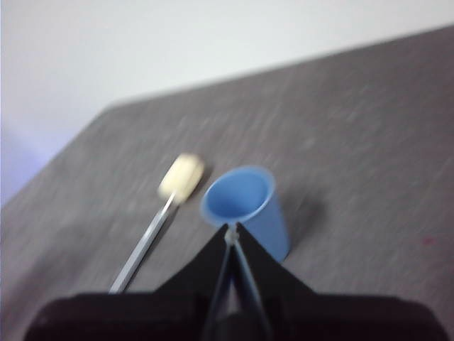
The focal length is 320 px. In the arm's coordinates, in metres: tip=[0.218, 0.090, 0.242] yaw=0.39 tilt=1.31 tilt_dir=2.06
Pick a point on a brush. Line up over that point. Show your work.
Brush: pixel (159, 221)
Spot straight below the gripper: below the picture
Error right in the picture ≈ -0.203 m
Error up in the picture ≈ 0.275 m
Picture right, in the arm's axes = (cos(yaw), sin(yaw)) = (cos(0.39), sin(0.39)) = (0.925, 0.380)
Picture up, in the arm's axes = (-sin(yaw), cos(yaw)) = (-0.380, 0.925)
Move = error right × picture right + error up × picture up = -0.203 × (0.925, 0.380) + 0.275 × (-0.380, 0.925) = (-0.292, 0.177) m
Goal = tip + move = (0.218, 0.090) + (-0.292, 0.177) = (-0.074, 0.267) m
Length of the move = √((-0.292)² + 0.177²) = 0.341 m
Lined up to begin with (within 0.02 m)? 0.341 ≥ 0.02, so no
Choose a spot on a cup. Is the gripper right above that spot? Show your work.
Cup: pixel (245, 206)
Spot straight below the gripper: below the picture
Error right in the picture ≈ -0.044 m
Error up in the picture ≈ 0.207 m
Picture right, in the arm's axes = (cos(yaw), sin(yaw)) = (cos(0.39), sin(0.39)) = (0.925, 0.380)
Picture up, in the arm's axes = (-sin(yaw), cos(yaw)) = (-0.380, 0.925)
Move = error right × picture right + error up × picture up = -0.044 × (0.925, 0.380) + 0.207 × (-0.380, 0.925) = (-0.119, 0.175) m
Goal = tip + move = (0.218, 0.090) + (-0.119, 0.175) = (0.099, 0.265) m
Length of the move = √((-0.119)² + 0.175²) = 0.212 m
Lined up (within 0.02 m)? 0.212 ≥ 0.02, so no
